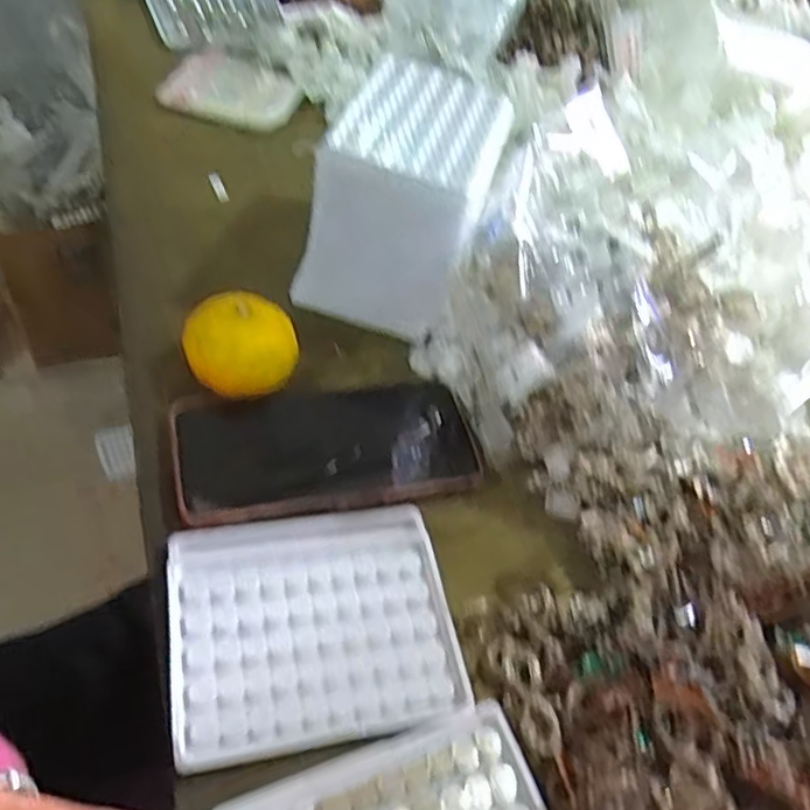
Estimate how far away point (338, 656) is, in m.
0.337
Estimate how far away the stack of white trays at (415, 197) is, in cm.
48.0
